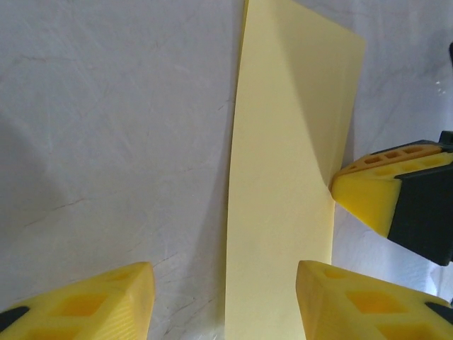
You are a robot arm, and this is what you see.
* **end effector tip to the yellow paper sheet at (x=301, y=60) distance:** 0.110 meters
